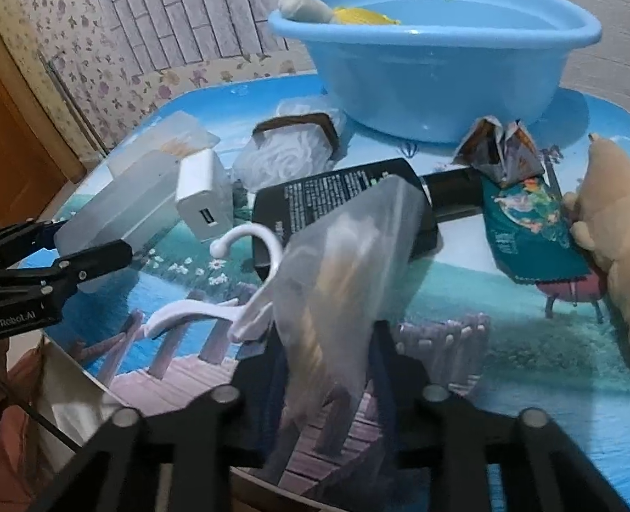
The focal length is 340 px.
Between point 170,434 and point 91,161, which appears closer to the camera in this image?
point 170,434

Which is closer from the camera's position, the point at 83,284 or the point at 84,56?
the point at 83,284

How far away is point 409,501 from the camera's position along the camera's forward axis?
96mm

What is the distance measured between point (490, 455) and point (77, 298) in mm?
261

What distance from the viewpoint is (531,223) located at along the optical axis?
0.477ft

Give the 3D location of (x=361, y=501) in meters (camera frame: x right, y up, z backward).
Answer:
(0.016, -0.091, -0.100)

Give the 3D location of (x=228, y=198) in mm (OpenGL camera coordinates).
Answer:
(-55, 36, -206)

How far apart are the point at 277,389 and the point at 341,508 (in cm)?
6.2

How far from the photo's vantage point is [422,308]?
0.473 feet

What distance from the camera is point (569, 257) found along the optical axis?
13.0 cm

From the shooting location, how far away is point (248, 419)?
73 millimetres

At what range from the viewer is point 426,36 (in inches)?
4.66

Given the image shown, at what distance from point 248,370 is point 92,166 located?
2.064m

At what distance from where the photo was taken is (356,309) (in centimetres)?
10.8

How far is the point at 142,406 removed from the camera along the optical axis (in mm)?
142

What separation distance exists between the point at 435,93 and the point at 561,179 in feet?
0.329

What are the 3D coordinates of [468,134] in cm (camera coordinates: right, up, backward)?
(8.5, 6.7, -16.5)

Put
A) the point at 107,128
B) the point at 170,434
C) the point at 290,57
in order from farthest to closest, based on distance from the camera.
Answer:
the point at 107,128 → the point at 290,57 → the point at 170,434

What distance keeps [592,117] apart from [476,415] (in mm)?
290

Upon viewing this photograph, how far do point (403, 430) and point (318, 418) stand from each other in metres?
0.065

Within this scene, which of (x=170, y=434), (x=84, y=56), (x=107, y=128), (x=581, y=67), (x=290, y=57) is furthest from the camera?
(x=107, y=128)

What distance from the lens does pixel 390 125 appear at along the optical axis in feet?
0.680
